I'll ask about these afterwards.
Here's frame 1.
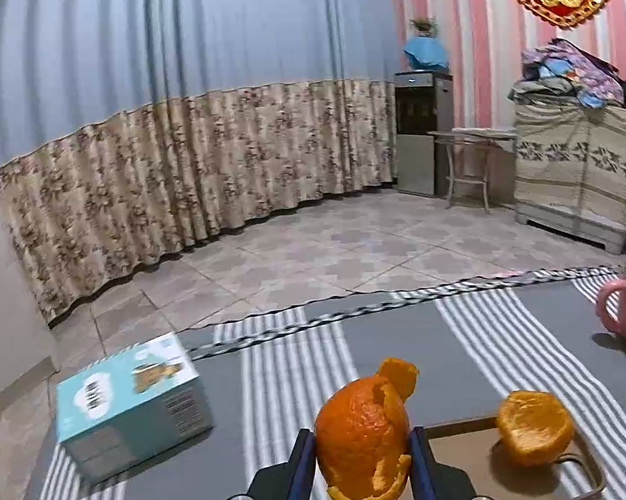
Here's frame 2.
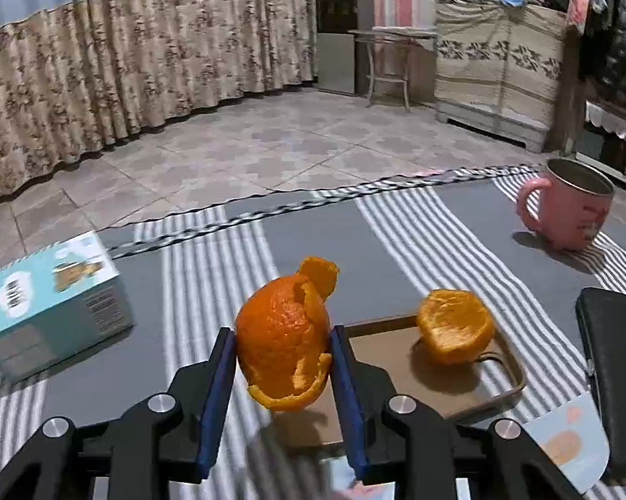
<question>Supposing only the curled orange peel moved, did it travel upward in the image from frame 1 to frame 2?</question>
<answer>yes</answer>
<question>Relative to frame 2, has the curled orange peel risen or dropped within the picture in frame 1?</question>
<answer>dropped</answer>
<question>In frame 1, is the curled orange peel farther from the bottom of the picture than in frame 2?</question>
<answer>no</answer>
